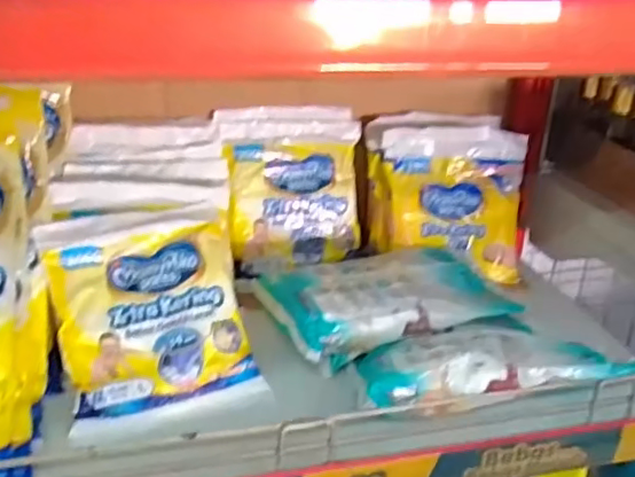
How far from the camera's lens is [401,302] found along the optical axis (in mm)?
531

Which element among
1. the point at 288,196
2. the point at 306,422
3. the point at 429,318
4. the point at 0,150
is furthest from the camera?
the point at 288,196

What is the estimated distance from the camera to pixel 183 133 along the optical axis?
61.2cm

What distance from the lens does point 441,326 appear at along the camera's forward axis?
53.0 cm

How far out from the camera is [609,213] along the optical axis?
2.049 ft

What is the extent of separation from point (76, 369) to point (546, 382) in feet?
1.12

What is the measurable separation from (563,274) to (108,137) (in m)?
0.60

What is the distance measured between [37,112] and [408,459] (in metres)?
0.38

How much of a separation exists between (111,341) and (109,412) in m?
0.05

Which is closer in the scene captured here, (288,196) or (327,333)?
(327,333)

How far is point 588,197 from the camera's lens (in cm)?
65.4

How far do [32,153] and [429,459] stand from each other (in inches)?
14.76

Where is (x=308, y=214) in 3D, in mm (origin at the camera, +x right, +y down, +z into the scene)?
(-9, -25, 671)

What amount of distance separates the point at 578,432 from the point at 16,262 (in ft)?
1.44

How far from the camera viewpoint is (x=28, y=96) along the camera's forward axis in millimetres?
476

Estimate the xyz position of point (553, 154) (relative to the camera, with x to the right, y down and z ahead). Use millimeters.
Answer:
(268, -96, 729)

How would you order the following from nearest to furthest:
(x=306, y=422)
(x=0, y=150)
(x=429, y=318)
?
(x=306, y=422) → (x=0, y=150) → (x=429, y=318)

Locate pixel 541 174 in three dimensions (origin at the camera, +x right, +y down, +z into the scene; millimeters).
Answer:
(257, -73, 734)

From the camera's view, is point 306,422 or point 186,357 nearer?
point 306,422

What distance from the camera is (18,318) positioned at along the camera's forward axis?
1.490 feet

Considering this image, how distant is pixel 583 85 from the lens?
689 millimetres

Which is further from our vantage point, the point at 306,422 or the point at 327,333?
the point at 327,333

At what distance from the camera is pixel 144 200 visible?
56.2 centimetres
